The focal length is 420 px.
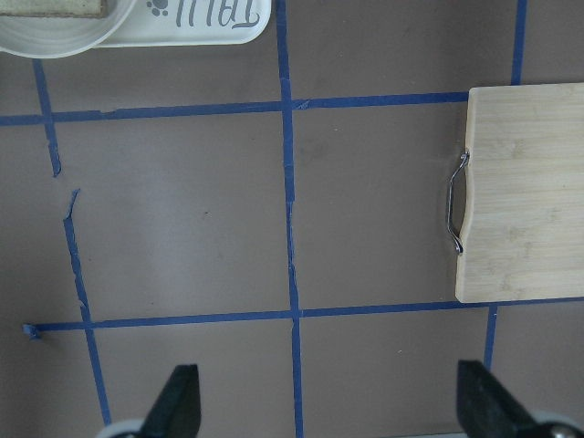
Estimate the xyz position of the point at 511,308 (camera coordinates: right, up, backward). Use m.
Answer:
(0.261, -0.108, -0.508)

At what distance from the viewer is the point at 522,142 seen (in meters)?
0.44

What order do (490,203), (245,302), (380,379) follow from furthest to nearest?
(380,379), (245,302), (490,203)

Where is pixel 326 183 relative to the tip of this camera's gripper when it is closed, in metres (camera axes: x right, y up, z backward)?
(0.023, 0.096, -0.301)

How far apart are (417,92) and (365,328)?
0.28 metres

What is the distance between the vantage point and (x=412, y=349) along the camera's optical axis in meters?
0.52

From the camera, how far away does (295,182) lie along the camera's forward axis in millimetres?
460

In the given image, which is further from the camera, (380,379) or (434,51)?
(380,379)

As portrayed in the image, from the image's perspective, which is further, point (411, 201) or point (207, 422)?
point (207, 422)

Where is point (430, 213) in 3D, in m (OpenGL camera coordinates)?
(0.152, 0.006, -0.473)

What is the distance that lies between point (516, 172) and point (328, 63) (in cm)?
22.7

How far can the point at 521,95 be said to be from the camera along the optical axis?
425 mm

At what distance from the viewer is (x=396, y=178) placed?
46.1cm

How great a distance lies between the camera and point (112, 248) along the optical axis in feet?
1.55

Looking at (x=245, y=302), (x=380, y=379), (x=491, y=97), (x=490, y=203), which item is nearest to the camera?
(x=491, y=97)

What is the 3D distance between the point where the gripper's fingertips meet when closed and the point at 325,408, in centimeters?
42.4

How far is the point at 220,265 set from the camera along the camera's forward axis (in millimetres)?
483

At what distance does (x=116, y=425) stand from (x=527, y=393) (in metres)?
0.53

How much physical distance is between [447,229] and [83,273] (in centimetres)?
41.3

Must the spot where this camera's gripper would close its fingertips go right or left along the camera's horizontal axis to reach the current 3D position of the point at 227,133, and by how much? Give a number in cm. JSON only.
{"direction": "left", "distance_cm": 8.1}

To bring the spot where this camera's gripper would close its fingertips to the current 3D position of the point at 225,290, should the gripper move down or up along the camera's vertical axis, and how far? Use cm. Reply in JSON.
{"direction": "down", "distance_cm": 2.5}

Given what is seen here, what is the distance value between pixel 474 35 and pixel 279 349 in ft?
1.33

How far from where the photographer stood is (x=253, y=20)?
41.1cm

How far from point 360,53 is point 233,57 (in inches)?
5.03

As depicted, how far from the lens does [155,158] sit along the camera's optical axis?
44.7 cm

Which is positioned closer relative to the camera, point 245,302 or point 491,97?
point 491,97

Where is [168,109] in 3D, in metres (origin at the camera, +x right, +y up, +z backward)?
(-0.129, 0.112, -0.435)
